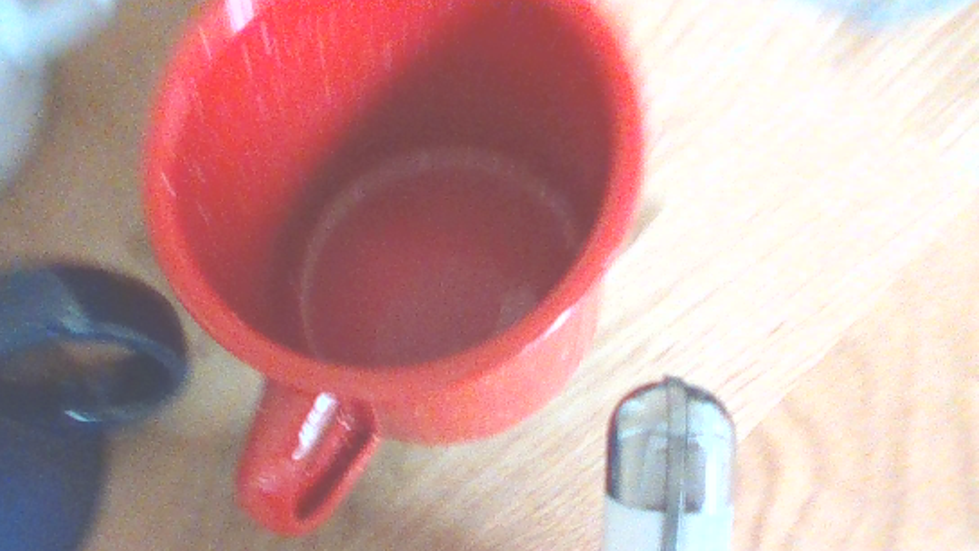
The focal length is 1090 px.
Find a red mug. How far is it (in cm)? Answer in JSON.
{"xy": [393, 159], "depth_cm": 27.1}
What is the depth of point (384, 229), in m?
0.27
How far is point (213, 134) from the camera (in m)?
0.21
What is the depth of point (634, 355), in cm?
25.7
